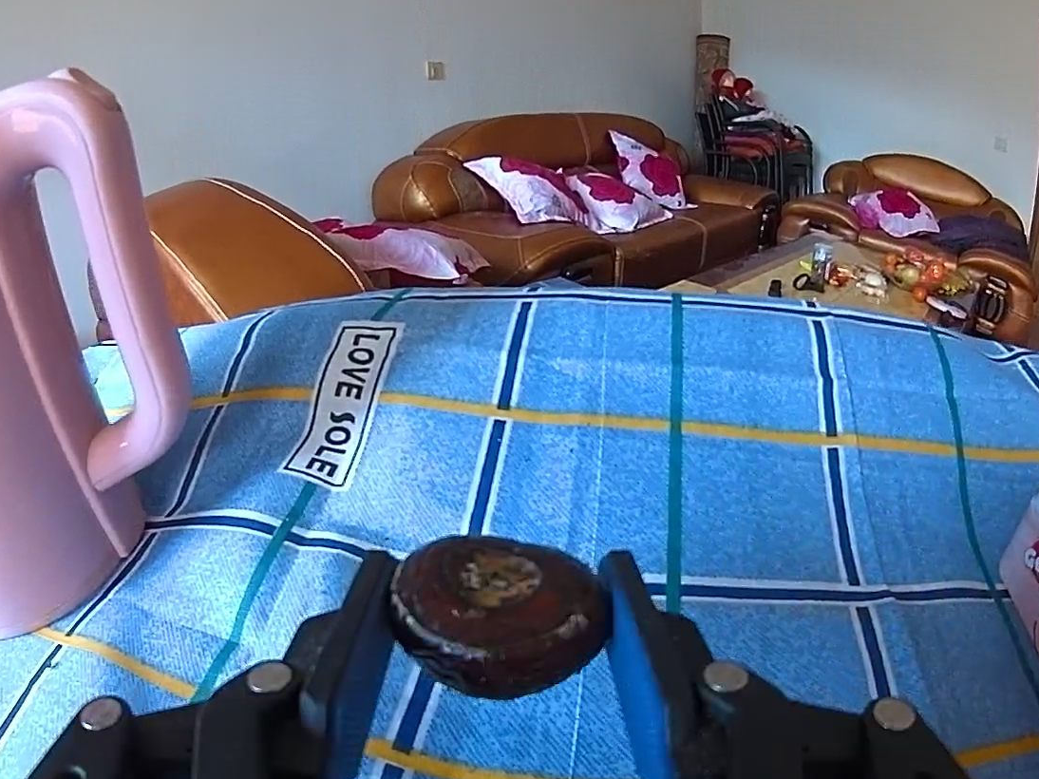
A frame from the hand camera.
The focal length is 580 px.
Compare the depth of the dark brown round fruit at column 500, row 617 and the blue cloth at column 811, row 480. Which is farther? The blue cloth, I'd say.
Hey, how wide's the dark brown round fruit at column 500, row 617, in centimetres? 4.0 cm wide.
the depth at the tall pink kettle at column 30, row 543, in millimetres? 180 mm from the camera.
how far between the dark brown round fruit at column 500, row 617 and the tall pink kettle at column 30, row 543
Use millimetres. roughly 211 mm
